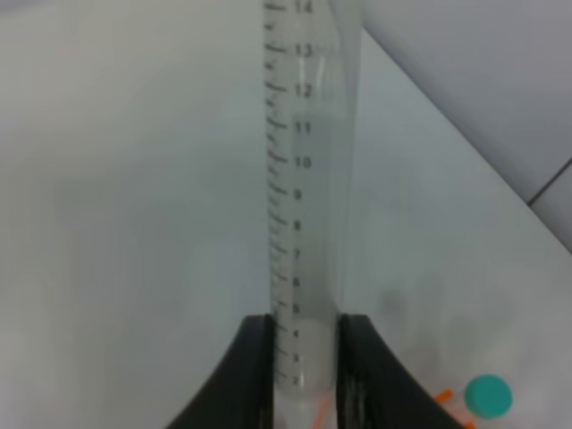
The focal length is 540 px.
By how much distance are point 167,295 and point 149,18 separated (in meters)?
0.285

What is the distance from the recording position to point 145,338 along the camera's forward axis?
1.229 feet

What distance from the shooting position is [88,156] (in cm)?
44.1

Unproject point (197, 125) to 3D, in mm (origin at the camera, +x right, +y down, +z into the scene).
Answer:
(-79, -78, 472)

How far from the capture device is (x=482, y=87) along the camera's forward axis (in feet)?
1.533

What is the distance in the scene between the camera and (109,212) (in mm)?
419

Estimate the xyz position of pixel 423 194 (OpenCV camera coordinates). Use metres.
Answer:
(0.115, -0.018, 0.464)

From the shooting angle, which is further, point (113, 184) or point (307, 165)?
point (113, 184)

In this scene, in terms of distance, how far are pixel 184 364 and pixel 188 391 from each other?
1.8 centimetres

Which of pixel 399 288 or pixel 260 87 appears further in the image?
pixel 260 87

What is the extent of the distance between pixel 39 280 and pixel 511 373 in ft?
1.121

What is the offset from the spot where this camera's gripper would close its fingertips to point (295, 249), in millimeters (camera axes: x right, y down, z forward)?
(-1, -22, 0)

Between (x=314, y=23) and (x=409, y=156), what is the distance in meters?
0.392

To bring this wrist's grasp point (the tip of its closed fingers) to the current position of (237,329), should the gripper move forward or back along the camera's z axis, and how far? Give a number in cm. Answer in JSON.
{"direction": "forward", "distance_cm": 27.0}

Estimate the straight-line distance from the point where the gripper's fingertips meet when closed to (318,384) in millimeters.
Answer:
18

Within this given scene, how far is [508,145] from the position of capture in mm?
474

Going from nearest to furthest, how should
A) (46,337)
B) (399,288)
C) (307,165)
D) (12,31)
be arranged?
(307,165), (46,337), (399,288), (12,31)

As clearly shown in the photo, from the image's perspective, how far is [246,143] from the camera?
46.8 cm

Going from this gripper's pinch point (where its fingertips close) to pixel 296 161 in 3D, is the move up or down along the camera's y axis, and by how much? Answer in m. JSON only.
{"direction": "up", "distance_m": 0.041}

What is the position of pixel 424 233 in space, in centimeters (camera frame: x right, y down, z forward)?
(11.2, 1.5, 44.5)

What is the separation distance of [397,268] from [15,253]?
0.924 feet

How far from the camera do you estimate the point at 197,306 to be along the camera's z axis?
391 millimetres

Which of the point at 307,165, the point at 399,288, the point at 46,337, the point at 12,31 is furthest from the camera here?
the point at 12,31

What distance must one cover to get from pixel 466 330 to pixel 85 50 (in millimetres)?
403

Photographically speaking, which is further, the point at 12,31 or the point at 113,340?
the point at 12,31

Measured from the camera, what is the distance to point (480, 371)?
0.394 metres

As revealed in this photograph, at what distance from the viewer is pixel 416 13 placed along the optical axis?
49.5cm
